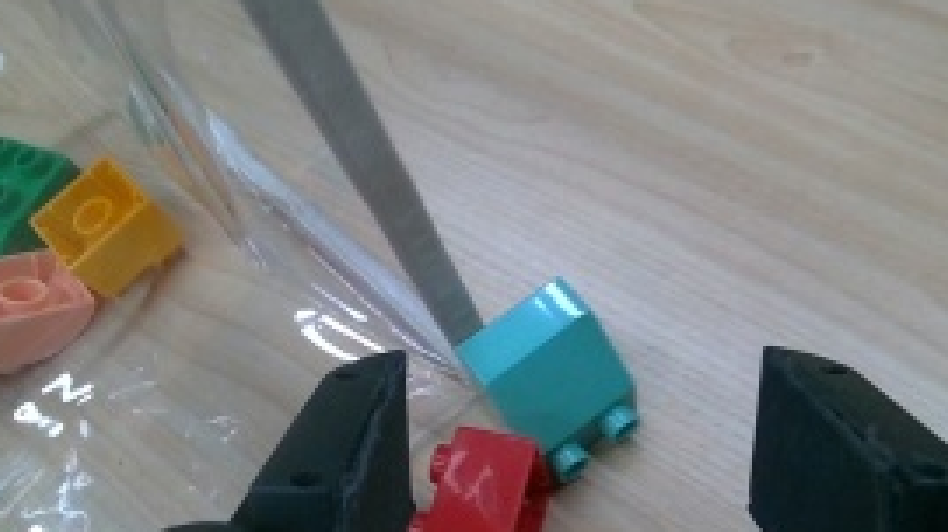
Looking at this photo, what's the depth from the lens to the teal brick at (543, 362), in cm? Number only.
17.7
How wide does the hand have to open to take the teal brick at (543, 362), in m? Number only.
0.031
